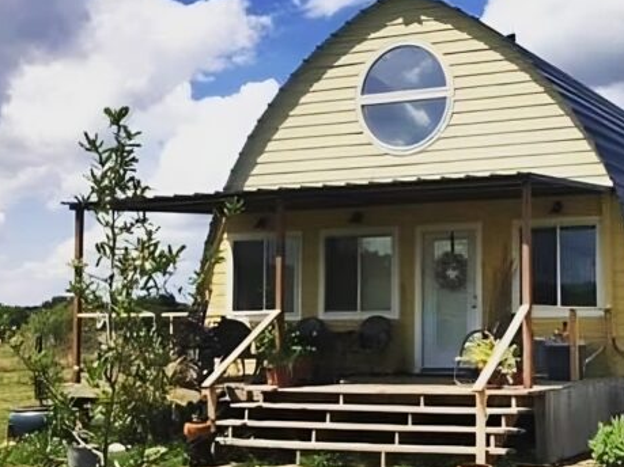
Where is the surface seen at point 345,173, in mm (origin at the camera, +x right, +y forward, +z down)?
(450, 13832, -799)

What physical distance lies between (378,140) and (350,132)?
43 cm

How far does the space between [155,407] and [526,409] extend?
673 centimetres

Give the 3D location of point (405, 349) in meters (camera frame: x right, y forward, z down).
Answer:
(1.19, 13.28, 1.48)

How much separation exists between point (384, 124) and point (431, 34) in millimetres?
1308

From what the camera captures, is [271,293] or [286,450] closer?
[286,450]

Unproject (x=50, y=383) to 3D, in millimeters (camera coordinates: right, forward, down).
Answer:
(-944, 3839, 544)

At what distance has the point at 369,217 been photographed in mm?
13645

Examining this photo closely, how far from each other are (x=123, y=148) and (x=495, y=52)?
9.79m

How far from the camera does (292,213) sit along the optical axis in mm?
14057

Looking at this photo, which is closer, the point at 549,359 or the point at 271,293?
the point at 549,359

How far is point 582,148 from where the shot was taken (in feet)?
40.8

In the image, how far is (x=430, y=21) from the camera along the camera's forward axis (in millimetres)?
13431

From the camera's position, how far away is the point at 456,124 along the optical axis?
13234 mm

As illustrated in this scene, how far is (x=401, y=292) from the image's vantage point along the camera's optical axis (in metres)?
13.3

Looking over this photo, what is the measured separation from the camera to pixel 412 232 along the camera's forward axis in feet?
43.9

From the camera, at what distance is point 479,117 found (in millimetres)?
13073

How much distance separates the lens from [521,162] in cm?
1275

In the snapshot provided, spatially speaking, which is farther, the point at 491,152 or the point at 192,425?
the point at 491,152

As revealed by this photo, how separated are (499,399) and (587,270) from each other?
2876 mm

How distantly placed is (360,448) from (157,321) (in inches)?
251
